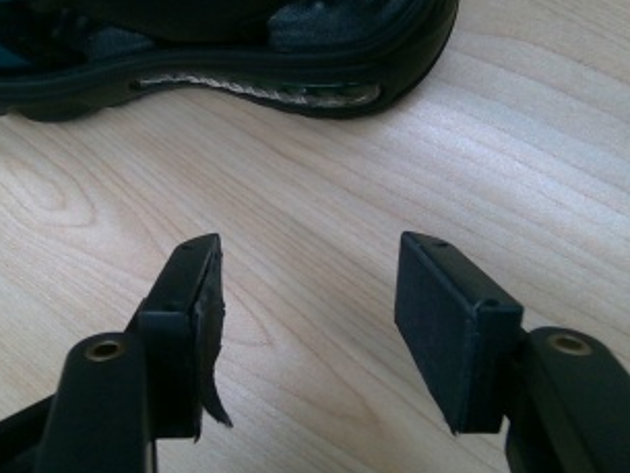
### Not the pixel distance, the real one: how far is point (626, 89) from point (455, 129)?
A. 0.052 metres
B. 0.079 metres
A. 0.052 metres

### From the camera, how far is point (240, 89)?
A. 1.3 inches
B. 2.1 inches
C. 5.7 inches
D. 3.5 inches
C. 5.7 inches

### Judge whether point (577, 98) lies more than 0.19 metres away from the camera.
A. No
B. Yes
A. No

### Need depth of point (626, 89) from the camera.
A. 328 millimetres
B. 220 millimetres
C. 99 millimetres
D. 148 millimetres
D. 148 millimetres

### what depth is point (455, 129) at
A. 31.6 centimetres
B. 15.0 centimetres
B. 15.0 centimetres

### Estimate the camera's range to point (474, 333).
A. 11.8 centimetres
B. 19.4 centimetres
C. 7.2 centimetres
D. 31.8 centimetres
C. 7.2 centimetres

